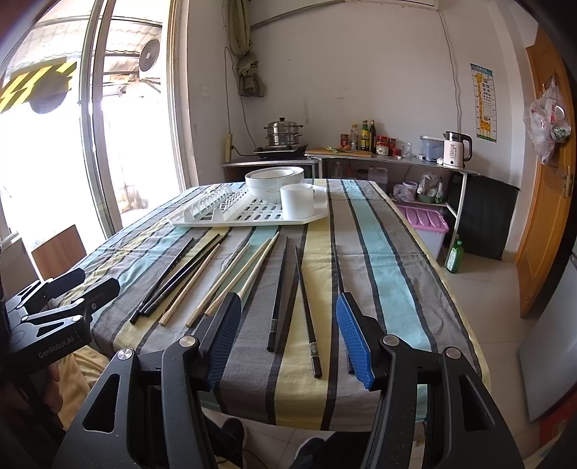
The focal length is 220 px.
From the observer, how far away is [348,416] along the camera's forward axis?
12.6cm

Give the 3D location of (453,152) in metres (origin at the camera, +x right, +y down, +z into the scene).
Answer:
(0.965, -0.518, 0.936)

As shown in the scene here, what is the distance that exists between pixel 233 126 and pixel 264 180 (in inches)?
55.92

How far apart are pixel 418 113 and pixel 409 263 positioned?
64.06 inches

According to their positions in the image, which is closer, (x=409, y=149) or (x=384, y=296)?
(x=384, y=296)

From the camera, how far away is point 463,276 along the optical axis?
3.837ft

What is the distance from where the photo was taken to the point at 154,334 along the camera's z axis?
19.4cm

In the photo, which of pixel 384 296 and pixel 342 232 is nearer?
pixel 384 296

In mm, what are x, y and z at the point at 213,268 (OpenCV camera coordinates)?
(-105, 38, 307)

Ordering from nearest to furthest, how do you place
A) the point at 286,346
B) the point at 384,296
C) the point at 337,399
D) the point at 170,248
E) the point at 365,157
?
the point at 337,399 < the point at 286,346 < the point at 384,296 < the point at 170,248 < the point at 365,157

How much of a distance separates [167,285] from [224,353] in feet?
0.758

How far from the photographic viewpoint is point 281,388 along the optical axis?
14.2 centimetres

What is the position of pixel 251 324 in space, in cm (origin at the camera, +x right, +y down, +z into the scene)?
(-3.5, 8.1, 20.8)

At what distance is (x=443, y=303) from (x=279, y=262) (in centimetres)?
22.3

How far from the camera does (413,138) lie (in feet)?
4.425

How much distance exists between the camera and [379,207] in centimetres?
47.9

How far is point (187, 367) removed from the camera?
0.199 ft

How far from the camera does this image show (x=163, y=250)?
36.3 centimetres

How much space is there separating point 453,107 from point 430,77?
11.69 inches

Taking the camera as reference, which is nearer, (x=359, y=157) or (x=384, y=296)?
(x=384, y=296)

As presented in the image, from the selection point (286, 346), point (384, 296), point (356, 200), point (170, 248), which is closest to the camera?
point (286, 346)

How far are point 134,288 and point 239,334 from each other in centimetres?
19.2

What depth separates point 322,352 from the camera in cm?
17.1
